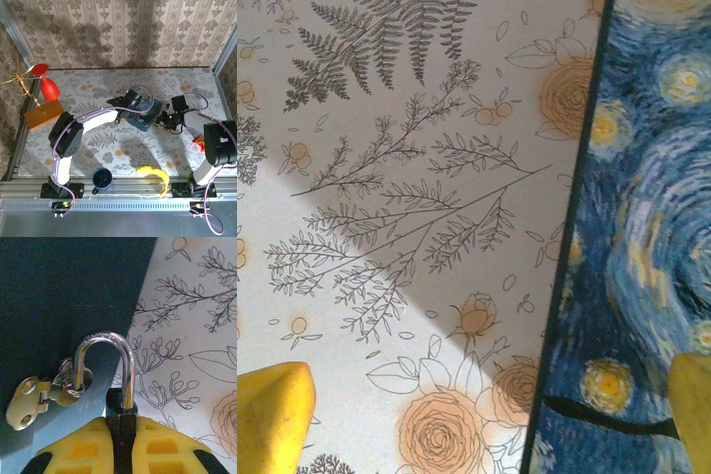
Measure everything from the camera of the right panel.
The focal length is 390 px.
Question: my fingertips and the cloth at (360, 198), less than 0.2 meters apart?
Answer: yep

